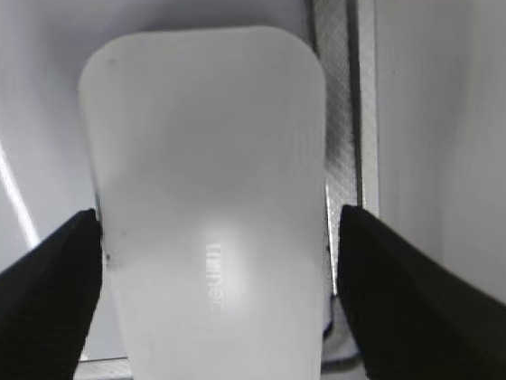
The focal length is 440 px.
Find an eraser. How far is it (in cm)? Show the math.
Location: (212, 216)
Edges: (98, 204), (323, 202)
Size in the image = sqrt((323 - 98)^2 + (204 - 202)^2) = 225 px
True size ≈ 6.0 cm
Depth = focal length * true size / size in the image = 440 * 6.0 / 225 = 11.7 cm
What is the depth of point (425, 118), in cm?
15.1
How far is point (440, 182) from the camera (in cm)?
16.0
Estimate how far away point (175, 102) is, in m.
0.110
